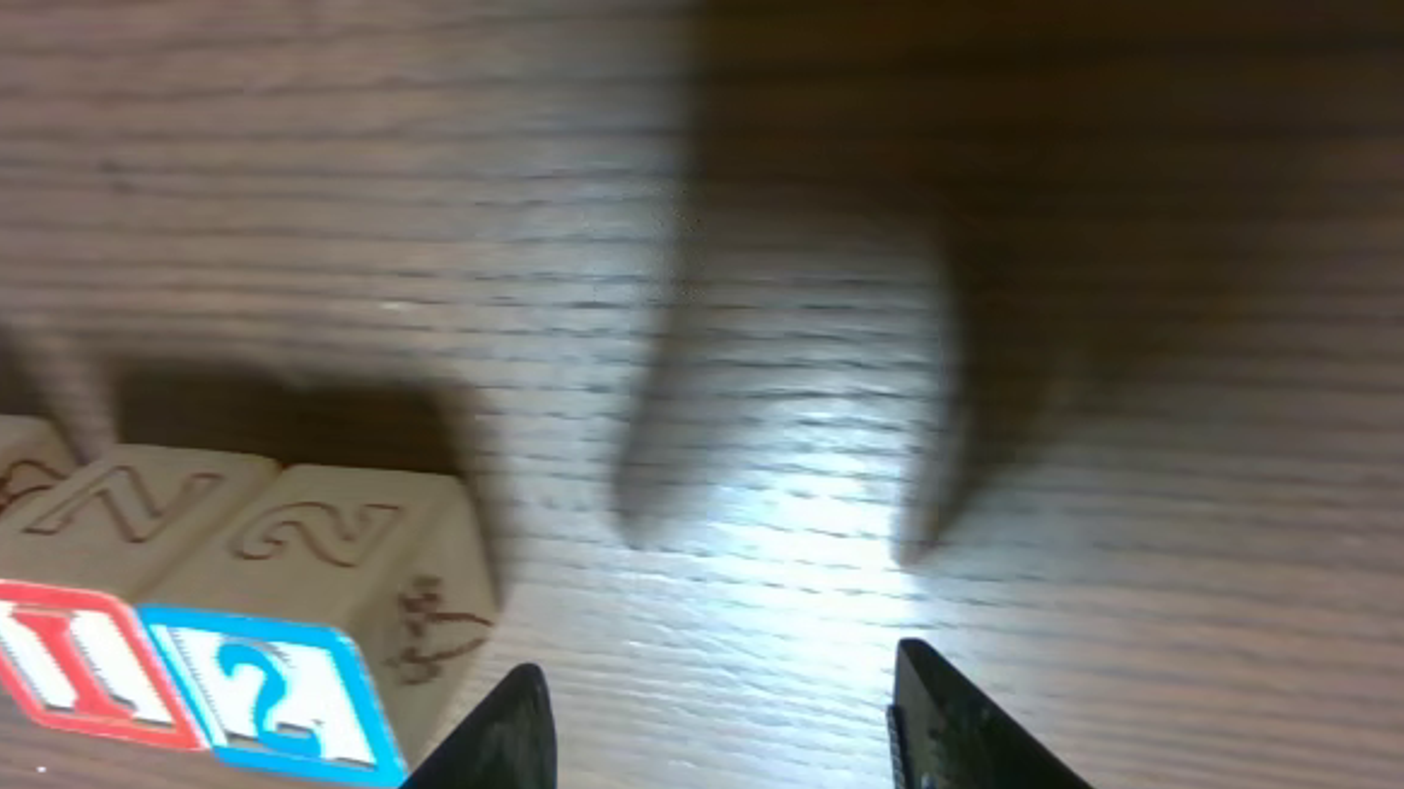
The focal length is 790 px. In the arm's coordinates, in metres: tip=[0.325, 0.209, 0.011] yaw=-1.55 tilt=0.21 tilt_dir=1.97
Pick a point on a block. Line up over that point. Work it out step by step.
Block: at (39, 589)
Spot straight below the gripper: (727, 605)
Error right in the picture ~ -0.078 m
Error up in the picture ~ 0.014 m
Picture right, in the arm's axes = (cos(yaw), sin(yaw)) = (cos(-1.55), sin(-1.55)) = (0.021, -1.000)
Picture up, in the arm's axes = (-sin(yaw), cos(yaw)) = (1.000, 0.021)
Move = error right * picture right + error up * picture up = -0.078 * (0.021, -1.000) + 0.014 * (1.000, 0.021) = (0.012, 0.078) m
Goal = tip + move = (0.325, 0.209) + (0.012, 0.078) = (0.337, 0.287) m
Length of the move = sqrt(0.012**2 + 0.078**2) = 0.079 m
Lined up before the move (within 0.02 m)? 0.079 >= 0.02, so no
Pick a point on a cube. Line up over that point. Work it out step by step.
Cube: at (1, 454)
Spot straight below the gripper: (727, 605)
Error right in the picture ~ -0.107 m
Error up in the picture ~ 0.017 m
Picture right, in the arm's axes = (cos(yaw), sin(yaw)) = (cos(-1.55), sin(-1.55)) = (0.021, -1.000)
Picture up, in the arm's axes = (-sin(yaw), cos(yaw)) = (1.000, 0.021)
Move = error right * picture right + error up * picture up = -0.107 * (0.021, -1.000) + 0.017 * (1.000, 0.021) = (0.015, 0.107) m
Goal = tip + move = (0.325, 0.209) + (0.015, 0.107) = (0.340, 0.316) m
Length of the move = sqrt(0.015**2 + 0.107**2) = 0.108 m
Lined up before the move (within 0.02 m)? 0.108 >= 0.02, so no
